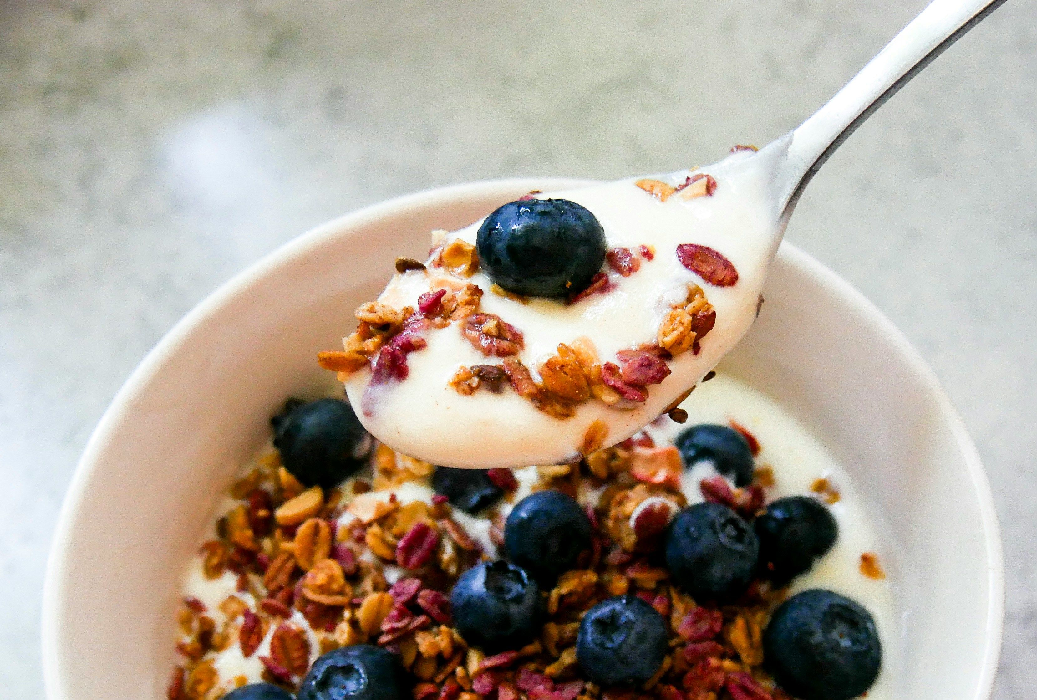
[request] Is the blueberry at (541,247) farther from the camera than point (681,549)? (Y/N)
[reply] N.
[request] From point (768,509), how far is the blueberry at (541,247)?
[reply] It's about 6.8 cm.
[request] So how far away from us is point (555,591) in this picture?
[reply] Close to 20.6 cm.
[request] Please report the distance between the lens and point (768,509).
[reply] I'd estimate 21.4 cm.
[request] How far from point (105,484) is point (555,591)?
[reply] About 6.8 cm apart.
